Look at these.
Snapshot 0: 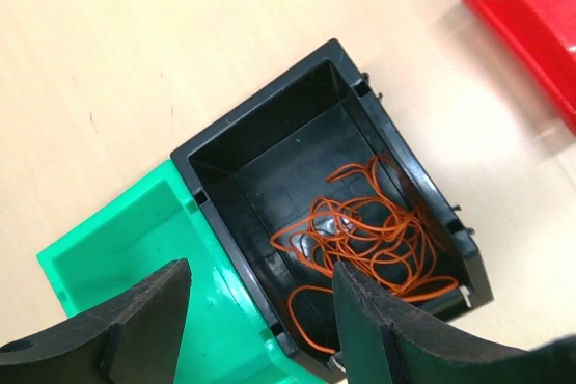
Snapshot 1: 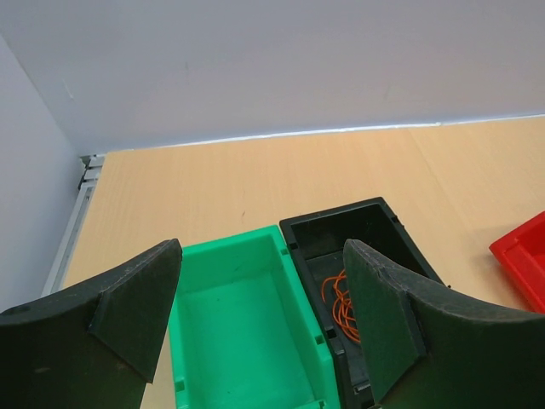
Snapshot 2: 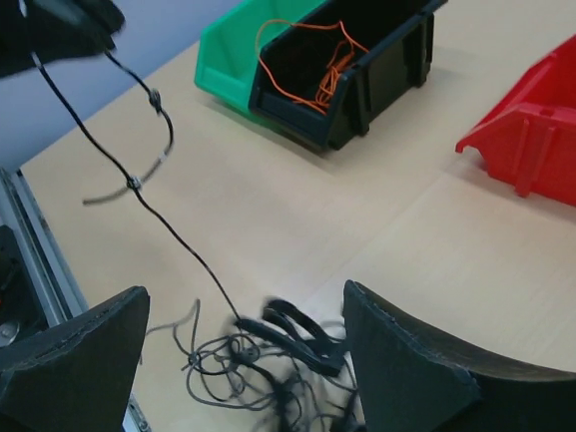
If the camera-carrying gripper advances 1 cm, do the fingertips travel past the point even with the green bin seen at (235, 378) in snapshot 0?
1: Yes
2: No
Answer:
2
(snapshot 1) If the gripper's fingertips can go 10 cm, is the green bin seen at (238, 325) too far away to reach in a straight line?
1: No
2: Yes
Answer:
2
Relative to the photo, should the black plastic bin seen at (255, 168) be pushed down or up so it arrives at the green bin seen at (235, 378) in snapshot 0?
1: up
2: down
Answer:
2
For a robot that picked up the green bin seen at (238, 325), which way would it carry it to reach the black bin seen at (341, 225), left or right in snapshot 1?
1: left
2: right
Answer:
2
